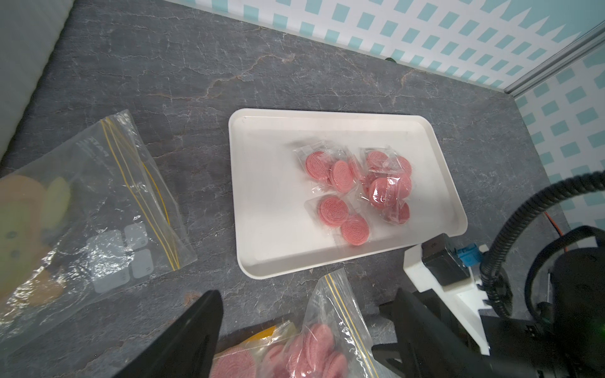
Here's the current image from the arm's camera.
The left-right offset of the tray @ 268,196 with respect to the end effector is 5.2 centimetres to the left.
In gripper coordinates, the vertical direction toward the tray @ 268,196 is down.
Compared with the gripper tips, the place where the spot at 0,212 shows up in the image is higher.
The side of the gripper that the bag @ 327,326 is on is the right.
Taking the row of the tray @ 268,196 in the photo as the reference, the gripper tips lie below it.
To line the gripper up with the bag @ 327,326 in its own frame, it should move 2.7 centimetres to the right and 17.4 centimetres down.
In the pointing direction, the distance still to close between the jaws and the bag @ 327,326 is 9.4 centimetres.
